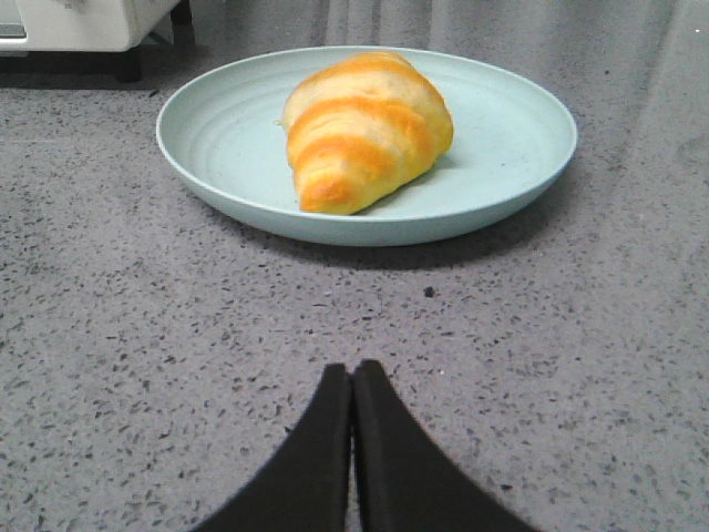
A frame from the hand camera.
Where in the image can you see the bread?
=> (360, 126)
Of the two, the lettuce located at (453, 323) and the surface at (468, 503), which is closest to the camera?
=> This photo doesn't show any lettuce.
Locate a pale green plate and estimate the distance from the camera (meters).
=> (510, 134), 0.297 m
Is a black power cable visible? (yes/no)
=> No.
